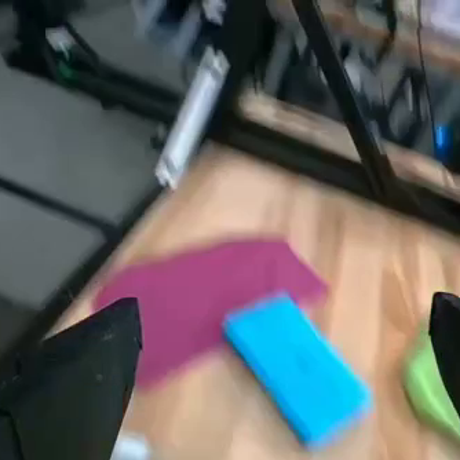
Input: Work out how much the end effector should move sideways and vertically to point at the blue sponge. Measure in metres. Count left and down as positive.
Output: -0.035, +0.148
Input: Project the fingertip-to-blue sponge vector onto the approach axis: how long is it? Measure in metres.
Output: 0.157
